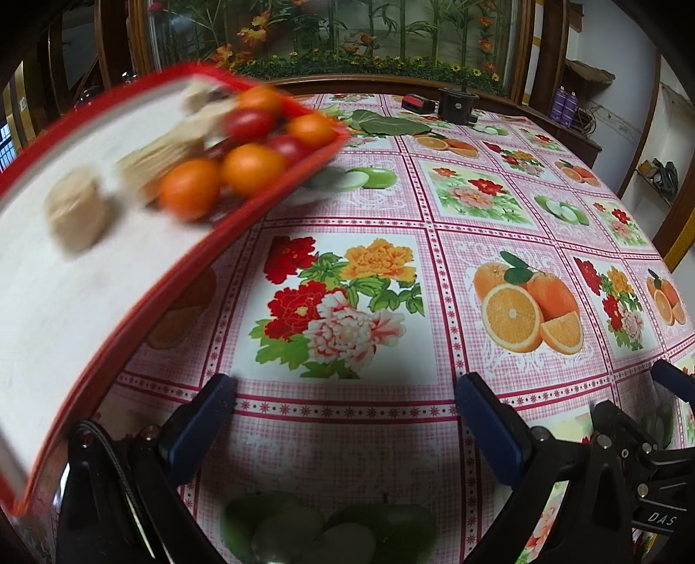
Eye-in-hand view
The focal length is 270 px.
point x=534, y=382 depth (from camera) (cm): 10.9
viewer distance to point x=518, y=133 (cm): 34.2
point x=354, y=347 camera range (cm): 12.4
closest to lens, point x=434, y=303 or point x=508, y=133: point x=434, y=303
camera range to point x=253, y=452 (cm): 9.4
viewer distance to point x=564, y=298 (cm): 14.0
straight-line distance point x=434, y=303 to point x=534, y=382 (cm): 7.2
